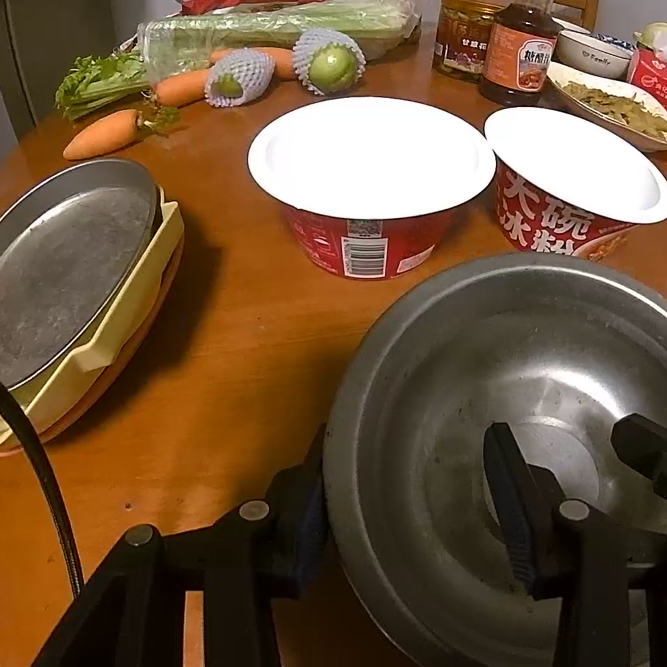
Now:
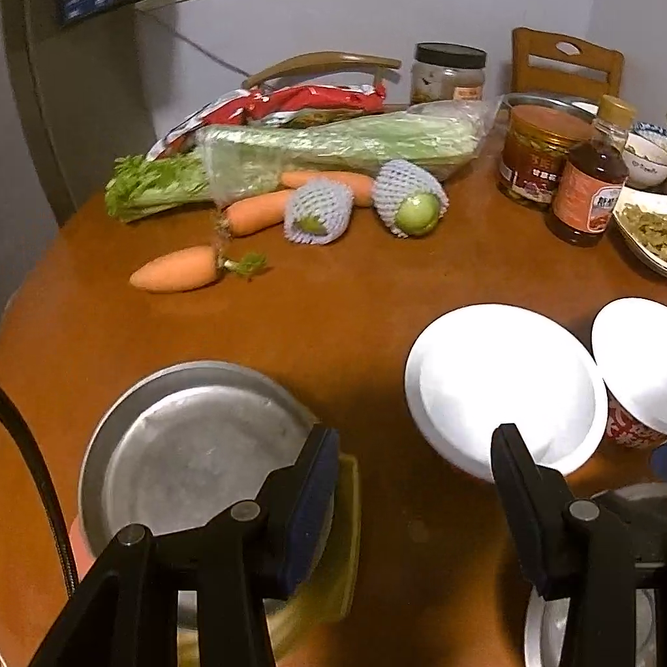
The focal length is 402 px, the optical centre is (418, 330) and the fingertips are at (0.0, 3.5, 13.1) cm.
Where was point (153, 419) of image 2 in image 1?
[38, 228]
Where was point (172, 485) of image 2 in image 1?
[36, 278]
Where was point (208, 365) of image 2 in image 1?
[91, 164]
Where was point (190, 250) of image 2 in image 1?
[115, 117]
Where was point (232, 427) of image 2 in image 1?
[98, 221]
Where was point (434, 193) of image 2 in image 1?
[347, 47]
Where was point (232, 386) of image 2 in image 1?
[110, 186]
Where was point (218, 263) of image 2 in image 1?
[138, 123]
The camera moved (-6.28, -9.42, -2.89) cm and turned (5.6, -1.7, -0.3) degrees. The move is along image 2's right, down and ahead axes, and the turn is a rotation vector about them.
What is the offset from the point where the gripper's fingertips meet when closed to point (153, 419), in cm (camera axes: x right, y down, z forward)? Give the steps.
In image 1: (38, 228)
Lens distortion: too large to triangulate
Depth by eye ≈ 18.4 cm
Right of the camera ≈ -14.8 cm
Down from the camera ≈ 4.9 cm
From the fingertips = (right, down, depth) − fingertips = (-14.8, 4.9, 18.4) − (0.0, 3.5, 13.1) = (-14.8, 1.4, 5.3) cm
Would closing now pinch that exact spot? no
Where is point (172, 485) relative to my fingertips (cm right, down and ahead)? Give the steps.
In image 1: (36, 278)
Lens distortion: too large to triangulate
Depth by eye ≈ 16.9 cm
Right of the camera ≈ -12.8 cm
Down from the camera ≈ 8.1 cm
From the fingertips = (right, down, depth) − fingertips = (-12.8, 8.1, 16.9) − (0.0, 3.5, 13.1) = (-12.8, 4.6, 3.8) cm
Would closing now pinch that exact spot? no
